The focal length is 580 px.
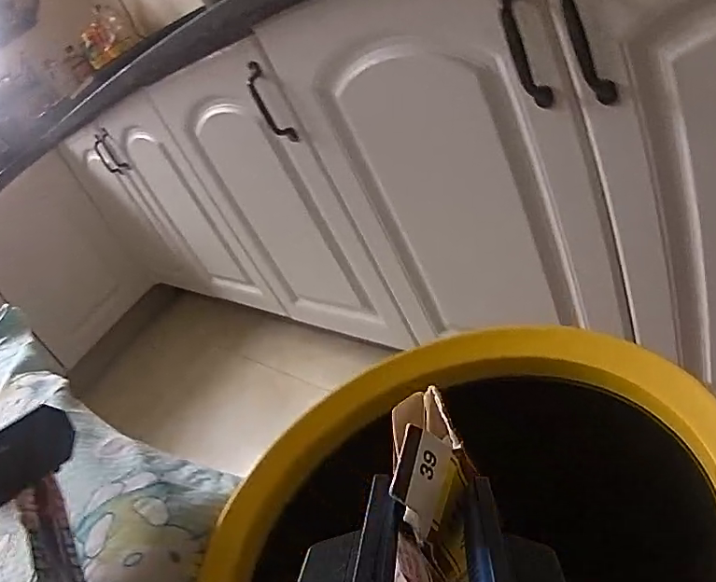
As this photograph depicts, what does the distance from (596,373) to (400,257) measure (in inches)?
22.04

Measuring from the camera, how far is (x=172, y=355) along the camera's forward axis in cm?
160.4

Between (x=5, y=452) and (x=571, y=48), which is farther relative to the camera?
(x=571, y=48)

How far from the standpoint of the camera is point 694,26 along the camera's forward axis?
0.331m

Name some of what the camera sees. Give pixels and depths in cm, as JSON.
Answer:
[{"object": "small crumpled carton", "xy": [427, 466], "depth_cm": 11.0}]

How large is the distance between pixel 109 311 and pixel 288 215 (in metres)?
1.102

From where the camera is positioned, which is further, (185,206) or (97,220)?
(97,220)

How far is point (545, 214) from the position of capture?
573mm

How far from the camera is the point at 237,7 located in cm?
63.3

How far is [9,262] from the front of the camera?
4.994 feet

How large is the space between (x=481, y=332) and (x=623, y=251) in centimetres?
29.4

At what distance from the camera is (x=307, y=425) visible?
32.3 cm

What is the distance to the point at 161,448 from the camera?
4.304ft

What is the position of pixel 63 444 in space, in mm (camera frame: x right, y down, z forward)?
(-90, 43, 152)

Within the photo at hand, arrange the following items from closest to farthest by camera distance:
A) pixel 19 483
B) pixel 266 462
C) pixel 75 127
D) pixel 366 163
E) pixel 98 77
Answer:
pixel 19 483, pixel 266 462, pixel 366 163, pixel 98 77, pixel 75 127

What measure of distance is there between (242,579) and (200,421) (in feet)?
3.631

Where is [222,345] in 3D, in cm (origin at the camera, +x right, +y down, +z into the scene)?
(-36.7, 14.1, 151.3)

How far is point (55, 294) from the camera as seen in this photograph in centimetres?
163.5
